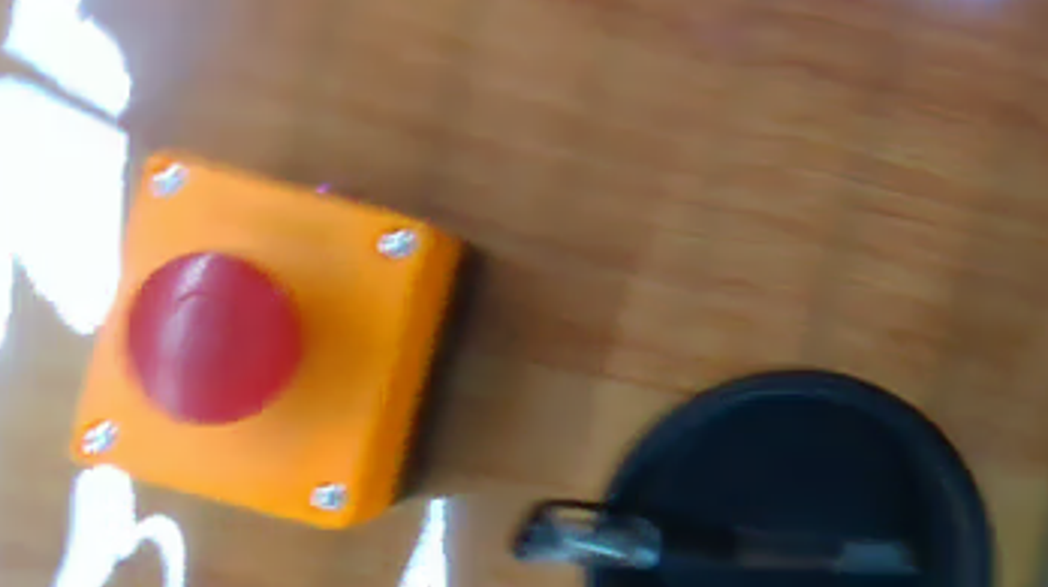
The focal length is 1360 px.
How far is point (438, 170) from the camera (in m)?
0.390
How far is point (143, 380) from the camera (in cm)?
30.8
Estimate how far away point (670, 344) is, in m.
0.390
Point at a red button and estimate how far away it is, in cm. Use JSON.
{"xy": [215, 317], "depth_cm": 30.6}
